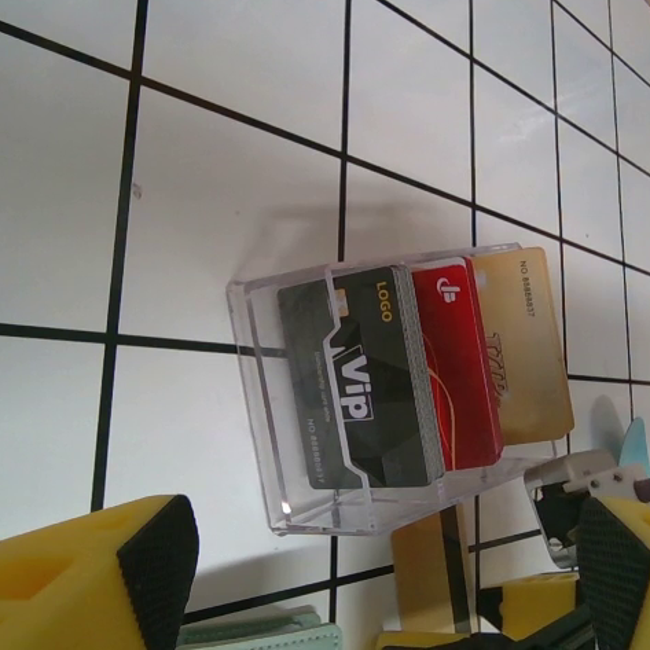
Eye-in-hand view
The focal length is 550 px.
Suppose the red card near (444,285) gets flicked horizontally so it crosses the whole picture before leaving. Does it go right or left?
left
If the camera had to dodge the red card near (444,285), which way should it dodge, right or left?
left
